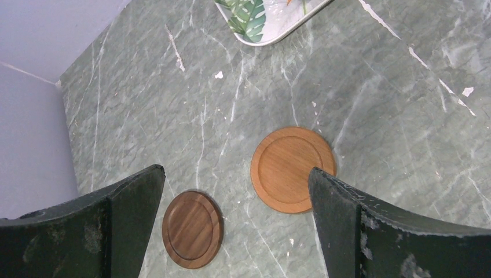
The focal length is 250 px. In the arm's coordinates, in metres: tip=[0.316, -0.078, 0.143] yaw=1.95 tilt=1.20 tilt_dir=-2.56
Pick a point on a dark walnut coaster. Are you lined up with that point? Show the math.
Dark walnut coaster: pixel (193, 221)
Spot straight below the gripper: (292, 186)
Offset right in the image: about -0.124 m
Offset up in the image: about -0.039 m
Image right, in the arm's axes = (cos(yaw), sin(yaw)) = (cos(1.95), sin(1.95)) = (-0.370, 0.929)
Image up, in the arm's axes = (-sin(yaw), cos(yaw)) = (-0.929, -0.370)
Move = offset right * image right + offset up * image up = -0.124 * (-0.370, 0.929) + (-0.039) * (-0.929, -0.370) = (0.082, -0.101) m
New position = tip + move = (0.316, -0.078) + (0.082, -0.101) = (0.398, -0.179) m
Distance to move = sqrt(0.082^2 + (-0.101)^2) = 0.130 m
Lined up (within 0.02 m)? 0.130 >= 0.02, so no
